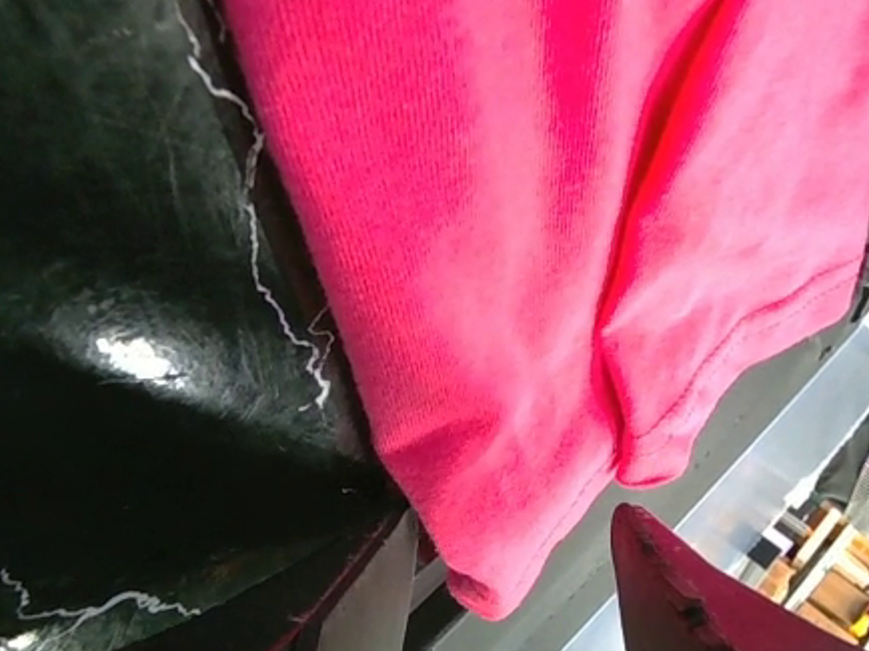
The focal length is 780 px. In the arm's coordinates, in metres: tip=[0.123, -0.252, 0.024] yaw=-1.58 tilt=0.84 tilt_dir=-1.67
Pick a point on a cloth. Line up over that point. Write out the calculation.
Cloth: at (575, 157)
Spot straight below the gripper: (495, 511)
Gap right in the picture: about 0.021 m
Gap up in the picture: about 0.065 m
Picture right, in the arm's axes = (cos(yaw), sin(yaw)) = (cos(-1.58), sin(-1.58)) = (-0.009, -1.000)
Picture up, in the arm's axes = (-sin(yaw), cos(yaw)) = (1.000, -0.009)
Move = gap right * picture right + gap up * picture up = 0.021 * (-0.009, -1.000) + 0.065 * (1.000, -0.009) = (0.065, -0.022) m
Target = tip + move = (0.123, -0.252) + (0.065, -0.022) = (0.188, -0.274) m
Distance to move = sqrt(0.065^2 + (-0.022)^2) = 0.069 m
Lined up before the move (within 0.02 m)? 0.069 >= 0.02, so no
